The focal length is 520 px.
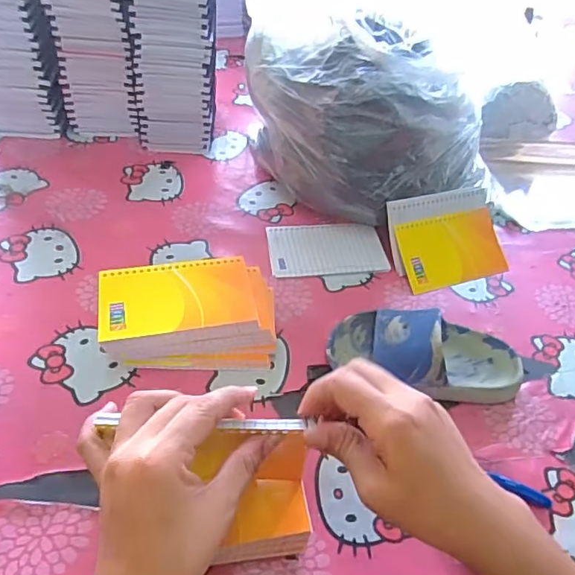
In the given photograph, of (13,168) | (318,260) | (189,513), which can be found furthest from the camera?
(13,168)

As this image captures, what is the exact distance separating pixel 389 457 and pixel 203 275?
0.856 feet

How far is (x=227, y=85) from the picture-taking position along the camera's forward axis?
87.3 cm

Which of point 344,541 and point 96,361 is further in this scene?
point 96,361

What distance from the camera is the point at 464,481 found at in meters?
0.279

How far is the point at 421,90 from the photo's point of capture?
0.541 m

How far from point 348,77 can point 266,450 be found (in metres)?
0.390

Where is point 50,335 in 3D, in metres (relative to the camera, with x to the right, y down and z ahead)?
(-0.221, 0.044, 0.496)

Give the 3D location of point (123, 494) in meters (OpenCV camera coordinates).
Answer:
(-0.080, 0.101, 0.262)

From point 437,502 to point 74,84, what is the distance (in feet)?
2.144

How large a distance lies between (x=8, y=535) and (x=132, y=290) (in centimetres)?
20.3

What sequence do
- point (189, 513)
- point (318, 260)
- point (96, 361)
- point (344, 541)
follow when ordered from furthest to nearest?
1. point (318, 260)
2. point (96, 361)
3. point (344, 541)
4. point (189, 513)

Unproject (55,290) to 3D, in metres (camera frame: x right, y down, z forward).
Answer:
(-0.235, 0.002, 0.537)

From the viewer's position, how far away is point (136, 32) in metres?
0.607

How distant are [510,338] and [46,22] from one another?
2.091ft

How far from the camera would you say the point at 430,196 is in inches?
23.32

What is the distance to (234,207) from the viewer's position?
2.114 feet

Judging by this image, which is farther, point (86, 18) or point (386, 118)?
point (86, 18)

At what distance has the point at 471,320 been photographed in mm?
560

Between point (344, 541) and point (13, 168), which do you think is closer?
point (344, 541)

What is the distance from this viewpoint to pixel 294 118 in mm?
571

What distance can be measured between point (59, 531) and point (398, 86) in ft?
1.616

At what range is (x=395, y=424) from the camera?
10.99 inches
